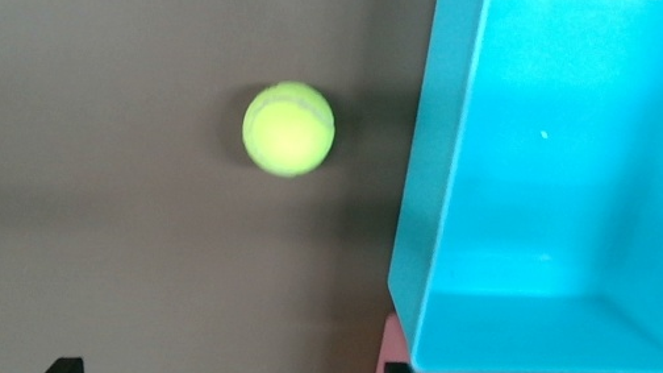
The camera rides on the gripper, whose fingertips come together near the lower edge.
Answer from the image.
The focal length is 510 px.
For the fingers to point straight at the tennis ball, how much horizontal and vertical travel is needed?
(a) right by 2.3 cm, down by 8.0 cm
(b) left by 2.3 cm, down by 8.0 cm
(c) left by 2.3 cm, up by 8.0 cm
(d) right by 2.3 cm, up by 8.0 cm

(d)

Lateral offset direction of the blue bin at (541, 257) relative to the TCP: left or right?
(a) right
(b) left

(a)

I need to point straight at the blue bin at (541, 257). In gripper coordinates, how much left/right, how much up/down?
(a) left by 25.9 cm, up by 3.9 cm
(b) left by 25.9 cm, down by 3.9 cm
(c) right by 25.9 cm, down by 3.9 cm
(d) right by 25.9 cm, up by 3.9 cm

(c)

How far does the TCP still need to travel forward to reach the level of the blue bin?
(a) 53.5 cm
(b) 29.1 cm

(b)

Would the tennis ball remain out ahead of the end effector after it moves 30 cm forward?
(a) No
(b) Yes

(a)

